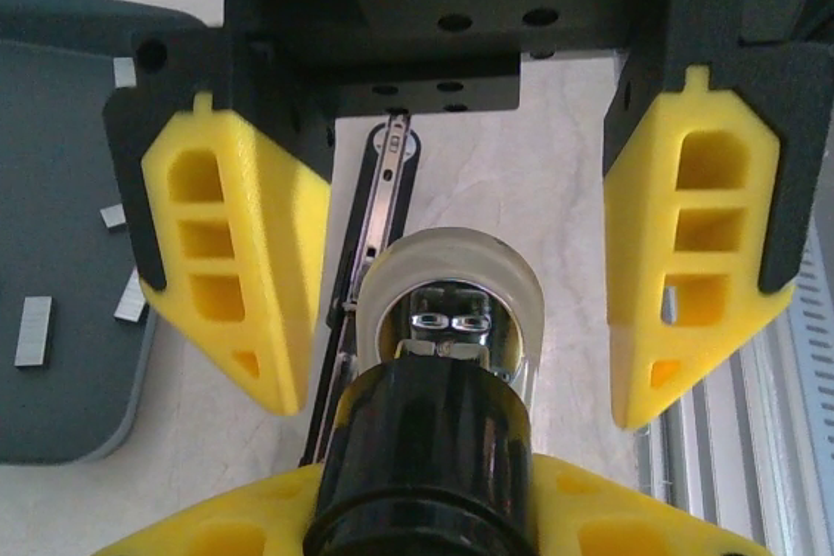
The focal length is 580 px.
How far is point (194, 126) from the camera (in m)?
0.102
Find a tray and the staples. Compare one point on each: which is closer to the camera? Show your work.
Tray: pixel (27, 143), depth: about 33.4 cm
Staples: pixel (33, 331), depth: about 28.2 cm
Comparison: 28.2 < 33.4
Closer to the camera: staples
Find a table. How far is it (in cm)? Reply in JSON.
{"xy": [545, 157], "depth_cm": 42.0}
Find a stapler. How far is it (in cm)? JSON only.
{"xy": [427, 481], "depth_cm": 6.3}
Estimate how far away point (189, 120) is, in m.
0.102
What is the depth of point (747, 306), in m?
0.097
